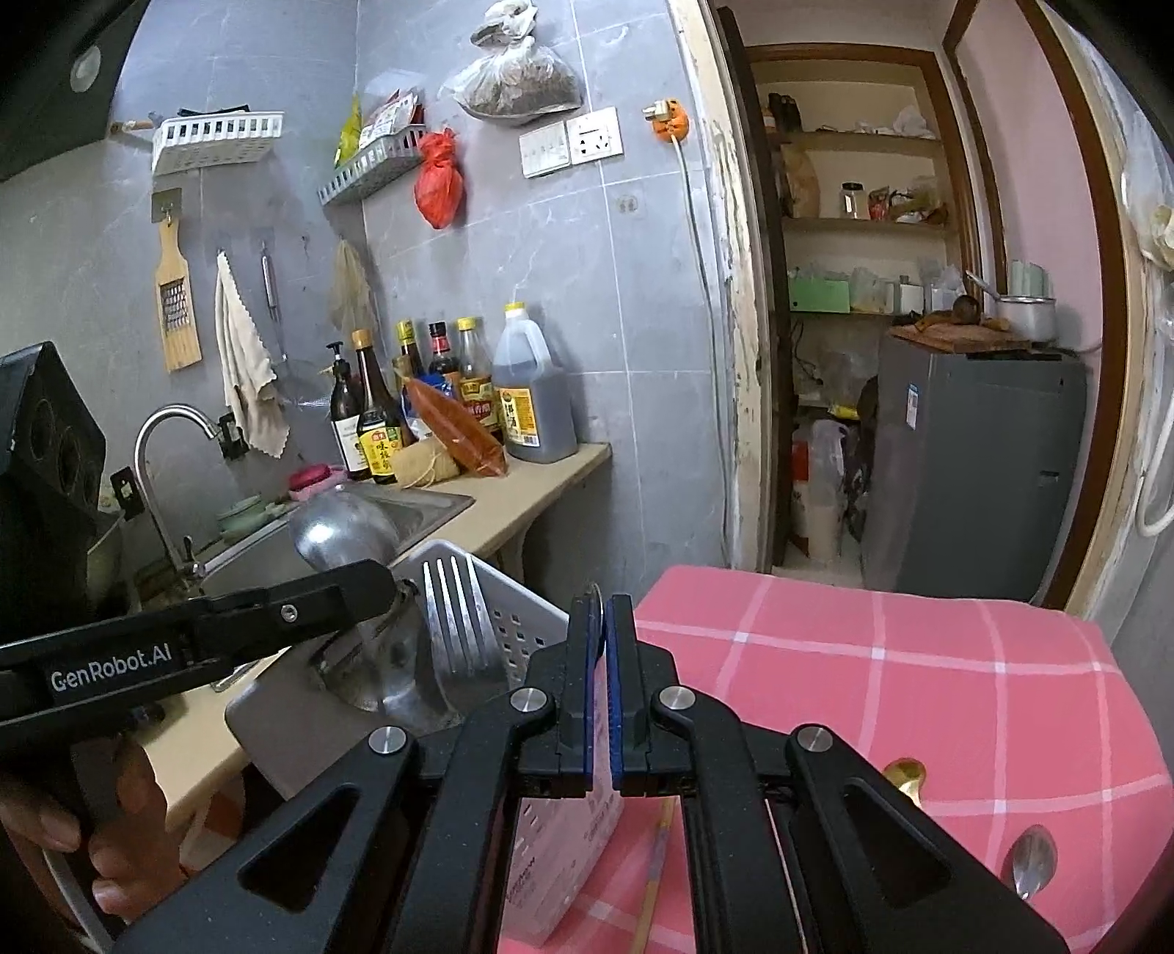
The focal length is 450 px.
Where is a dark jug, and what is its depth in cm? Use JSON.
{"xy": [533, 390], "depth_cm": 65.2}
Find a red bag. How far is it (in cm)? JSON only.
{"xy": [439, 180], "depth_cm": 58.9}
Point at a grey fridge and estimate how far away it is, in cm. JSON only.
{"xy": [976, 470], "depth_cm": 73.2}
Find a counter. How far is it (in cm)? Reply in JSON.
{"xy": [514, 507], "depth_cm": 57.8}
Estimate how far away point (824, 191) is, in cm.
135.0
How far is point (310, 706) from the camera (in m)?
0.12
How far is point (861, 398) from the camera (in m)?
1.37
